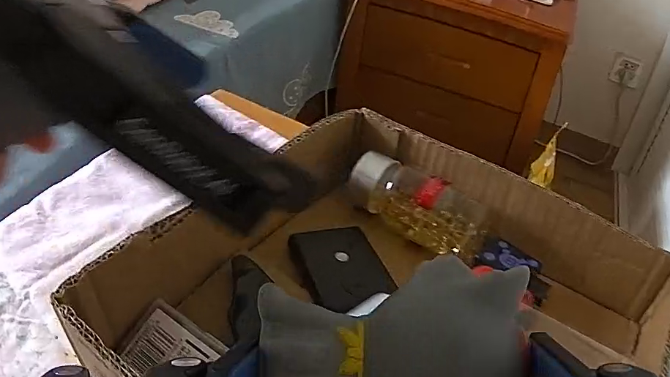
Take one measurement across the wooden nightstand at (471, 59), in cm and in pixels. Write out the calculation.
Actual size ≈ 44.8 cm
Edges: (353, 18), (552, 87)
Size in the image = sqrt((552 - 353)^2 + (87 - 18)^2) = 211 px
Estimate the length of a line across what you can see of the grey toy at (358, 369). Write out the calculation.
Actual size ≈ 6.1 cm
Edges: (262, 376), (525, 359)
Size in the image = sqrt((525 - 262)^2 + (376 - 359)^2) = 264 px
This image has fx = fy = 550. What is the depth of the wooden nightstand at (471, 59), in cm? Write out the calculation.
Distance from the camera = focal length * actual size / size in the image = 550 * 44.8 / 211 = 116.8 cm
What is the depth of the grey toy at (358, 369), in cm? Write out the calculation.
Distance from the camera = focal length * actual size / size in the image = 550 * 6.1 / 264 = 12.7 cm
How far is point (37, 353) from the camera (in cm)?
26.3
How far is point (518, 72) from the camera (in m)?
1.09
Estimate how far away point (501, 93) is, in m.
1.13
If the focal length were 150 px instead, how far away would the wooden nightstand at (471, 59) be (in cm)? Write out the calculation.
Distance from the camera = focal length * actual size / size in the image = 150 * 44.8 / 211 = 31.8 cm
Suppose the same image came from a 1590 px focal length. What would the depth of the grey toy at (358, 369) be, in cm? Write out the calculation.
Distance from the camera = focal length * actual size / size in the image = 1590 * 6.1 / 264 = 36.7 cm
